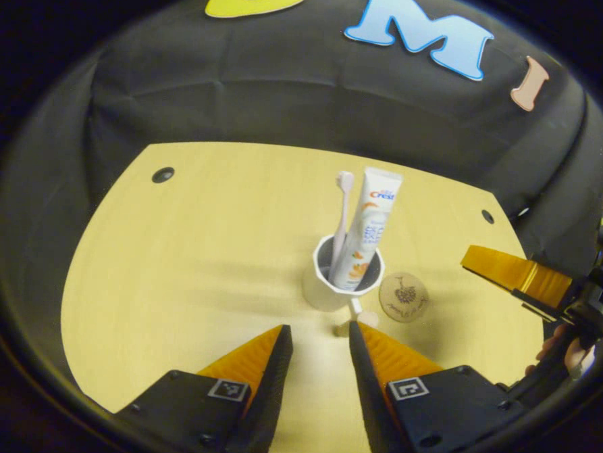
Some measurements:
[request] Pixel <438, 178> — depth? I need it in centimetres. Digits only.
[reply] 50.1
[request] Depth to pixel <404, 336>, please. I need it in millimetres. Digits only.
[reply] 251
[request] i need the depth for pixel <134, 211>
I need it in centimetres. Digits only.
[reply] 33.1
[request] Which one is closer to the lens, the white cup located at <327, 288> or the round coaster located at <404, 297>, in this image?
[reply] white cup
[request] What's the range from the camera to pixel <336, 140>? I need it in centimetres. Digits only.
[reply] 54.8
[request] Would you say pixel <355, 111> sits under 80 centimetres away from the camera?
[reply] Yes.
